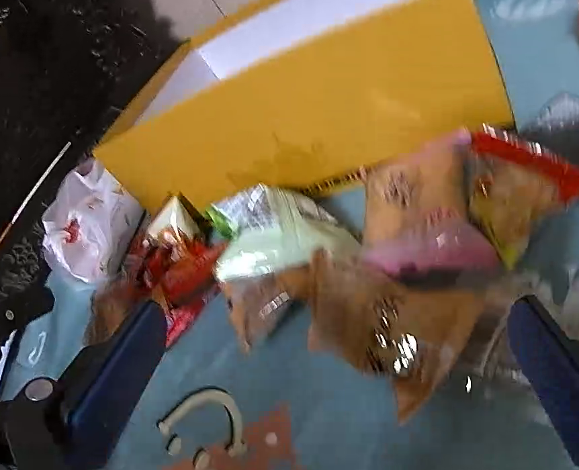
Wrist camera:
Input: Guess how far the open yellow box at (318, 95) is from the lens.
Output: The open yellow box at (318, 95) sits 23.9 cm from the camera.
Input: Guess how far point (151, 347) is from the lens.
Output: Point (151, 347) sits 10.3 cm from the camera.
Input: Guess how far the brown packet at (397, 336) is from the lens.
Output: The brown packet at (397, 336) sits 16.9 cm from the camera.
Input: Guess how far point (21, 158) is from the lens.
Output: Point (21, 158) sits 47.9 cm from the camera.
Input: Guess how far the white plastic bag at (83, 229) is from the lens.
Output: The white plastic bag at (83, 229) sits 43.4 cm from the camera.
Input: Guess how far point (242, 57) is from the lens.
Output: Point (242, 57) sits 47.3 cm from the camera.
